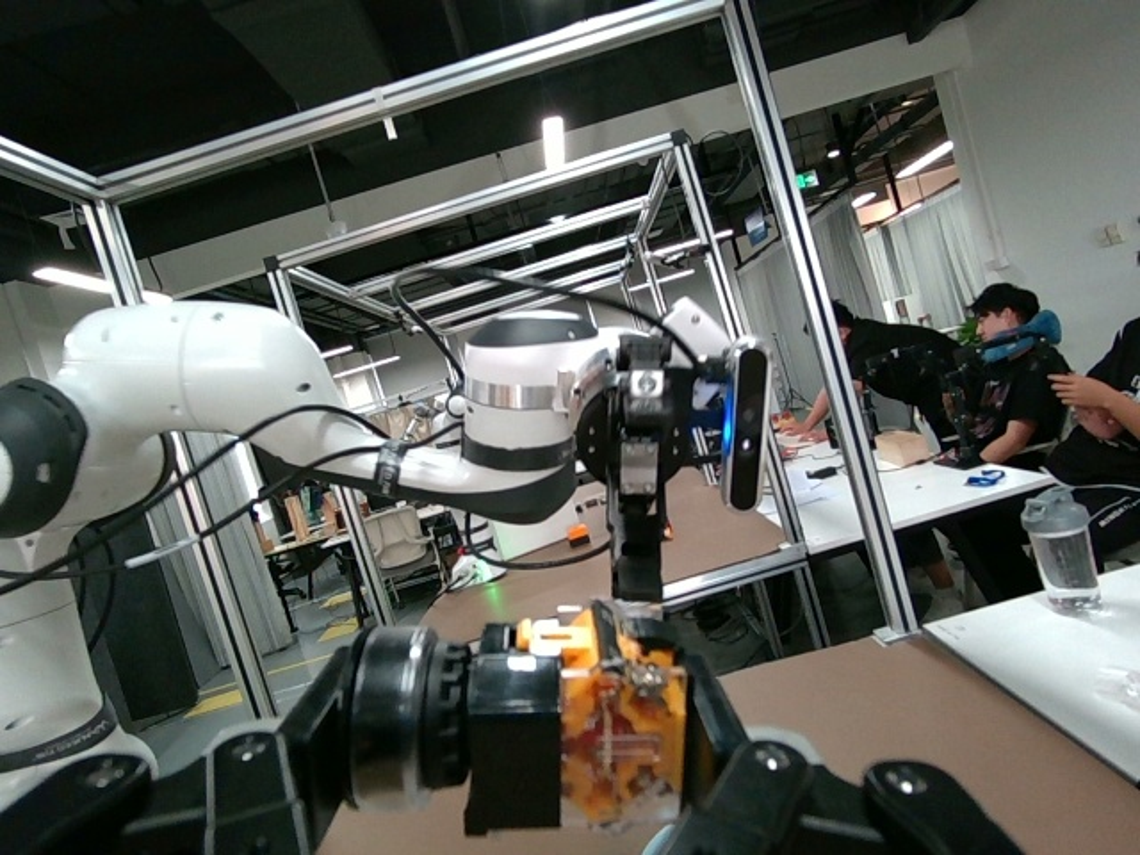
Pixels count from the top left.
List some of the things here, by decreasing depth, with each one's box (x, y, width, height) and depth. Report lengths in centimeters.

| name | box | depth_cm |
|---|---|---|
| cardboard box | [875, 431, 57, 36] | 259.1 |
| clear plastic water bottle | [1021, 486, 80, 127] | 112.6 |

